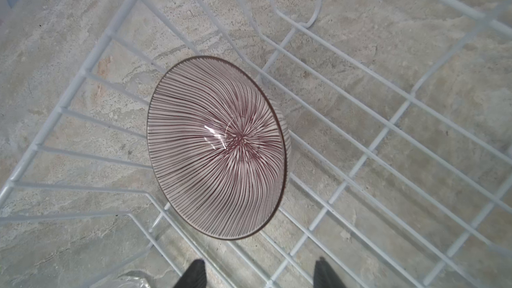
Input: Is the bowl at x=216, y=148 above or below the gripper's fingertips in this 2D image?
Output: Above.
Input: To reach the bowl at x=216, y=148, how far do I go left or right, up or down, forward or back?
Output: 3.3 centimetres to the left, 0.5 centimetres up, 10.0 centimetres forward.
